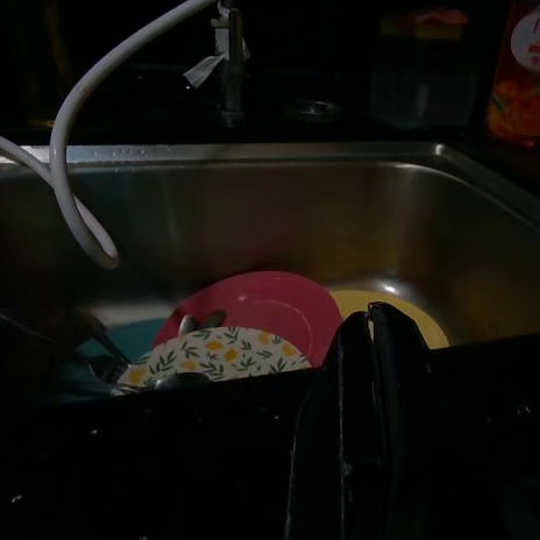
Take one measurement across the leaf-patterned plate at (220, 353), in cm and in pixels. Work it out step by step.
Physical span: about 16.3 cm
Opposite edges: (136, 360), (296, 348)
Span in pixels = sqrt((296 - 136)^2 + (360 - 348)^2) = 160 px
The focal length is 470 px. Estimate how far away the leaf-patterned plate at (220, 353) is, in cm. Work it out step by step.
Depth = focal length * physical span / span in pixels = 470 * 16.3 / 160 = 47.9 cm
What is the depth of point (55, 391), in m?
0.461
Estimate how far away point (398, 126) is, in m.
0.624
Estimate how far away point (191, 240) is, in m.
0.563
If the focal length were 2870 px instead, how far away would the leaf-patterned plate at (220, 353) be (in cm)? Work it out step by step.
Depth = focal length * physical span / span in pixels = 2870 * 16.3 / 160 = 292.4 cm
